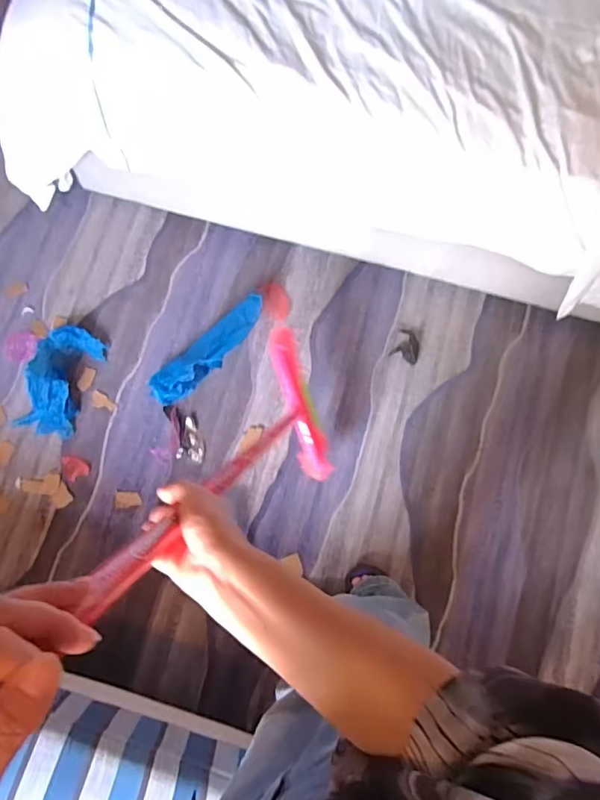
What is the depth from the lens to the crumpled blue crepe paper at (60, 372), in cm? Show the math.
Opposite edges: (81, 327), (36, 432)
Actual size across the view ≈ 28.6 cm
Size in pixels = √((81 - 36)² + (432 - 327)²) = 114 px
Focal length ≈ 500 px
Depth = focal length × actual size / size in pixels = 500 × 28.6 / 114 = 125.4 cm
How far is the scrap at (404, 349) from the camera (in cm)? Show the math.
Opposite edges: (414, 330), (402, 358)
Actual size across the view ≈ 8.1 cm
Size in pixels = √((414 - 402)² + (358 - 330)²) = 30 px
Depth = focal length × actual size / size in pixels = 500 × 8.1 / 30 = 135.0 cm
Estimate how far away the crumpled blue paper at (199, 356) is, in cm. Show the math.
Opposite edges: (151, 396), (263, 302)
Actual size across the view ≈ 36.5 cm
Size in pixels = √((263 - 151)² + (396 - 302)²) = 146 px
Depth = focal length × actual size / size in pixels = 500 × 36.5 / 146 = 125.0 cm
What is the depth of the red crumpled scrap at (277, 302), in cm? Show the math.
Opposite edges: (275, 281), (275, 321)
Actual size across the view ≈ 10.6 cm
Size in pixels = 321 - 281 = 40 px
Depth = focal length × actual size / size in pixels = 500 × 10.6 / 40 = 132.5 cm
